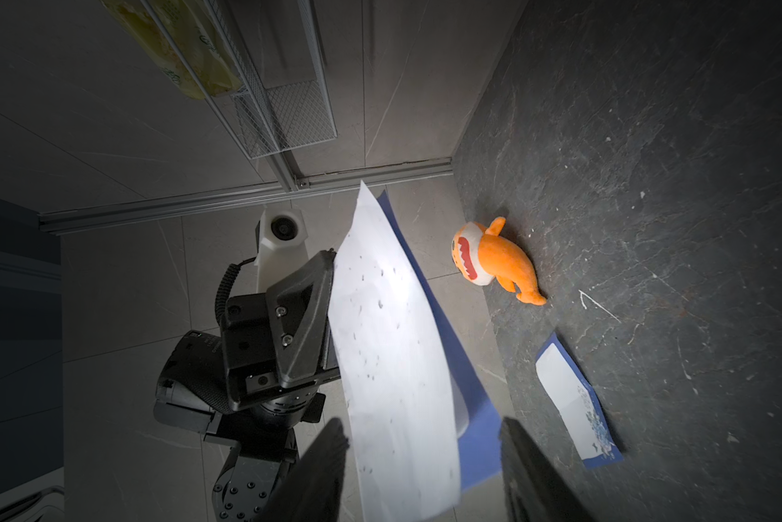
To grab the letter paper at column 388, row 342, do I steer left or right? Left
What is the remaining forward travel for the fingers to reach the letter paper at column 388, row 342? 38 mm
